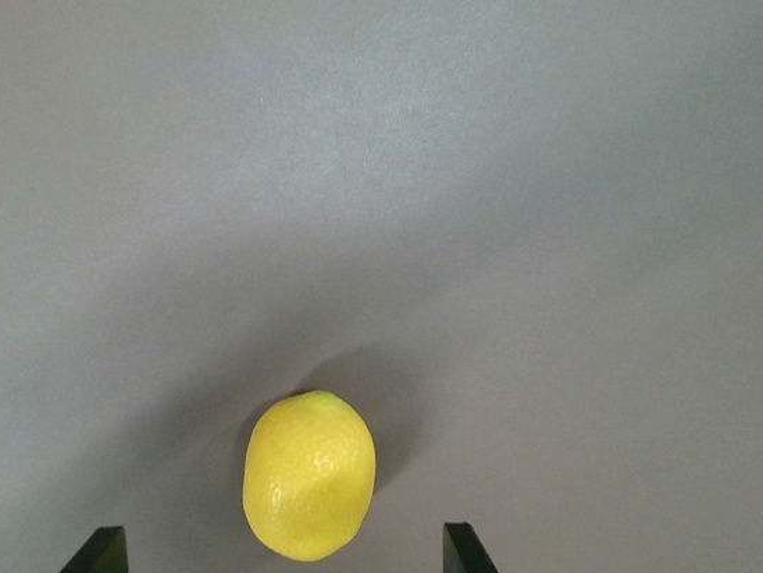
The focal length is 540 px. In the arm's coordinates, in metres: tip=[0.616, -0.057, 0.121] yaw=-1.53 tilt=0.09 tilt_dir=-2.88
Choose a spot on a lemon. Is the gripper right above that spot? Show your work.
Lemon: at (310, 465)
Spot straight below the gripper: (292, 433)
Offset right in the picture ≈ 0.008 m
Offset up in the picture ≈ -0.011 m
Picture right, in the arm's axes = (cos(yaw), sin(yaw)) = (cos(-1.53), sin(-1.53)) = (0.041, -0.999)
Picture up, in the arm's axes = (-sin(yaw), cos(yaw)) = (0.999, 0.041)
Move = offset right × picture right + offset up × picture up = 0.008 × (0.041, -0.999) + (-0.011) × (0.999, 0.041) = (-0.011, -0.008) m
Goal = tip + move = (0.616, -0.057) + (-0.011, -0.008) = (0.605, -0.065) m
Length of the move = √((-0.011)² + (-0.008)²) = 0.014 m
Lined up (within 0.02 m)? 0.014 < 0.02, so yes
